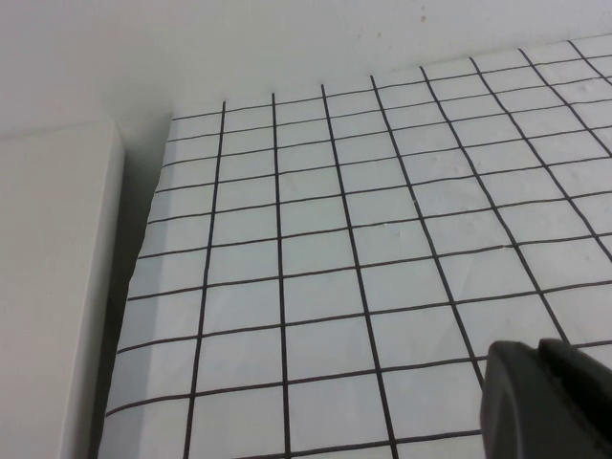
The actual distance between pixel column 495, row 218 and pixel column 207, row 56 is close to 30.4 cm.
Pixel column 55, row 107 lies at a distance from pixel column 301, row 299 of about 34.4 cm.
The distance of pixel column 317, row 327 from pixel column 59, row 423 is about 14.5 cm.
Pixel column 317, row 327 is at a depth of 32.9 cm.
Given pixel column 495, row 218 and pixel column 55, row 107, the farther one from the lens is pixel column 55, row 107.
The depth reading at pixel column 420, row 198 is 40.8 cm.
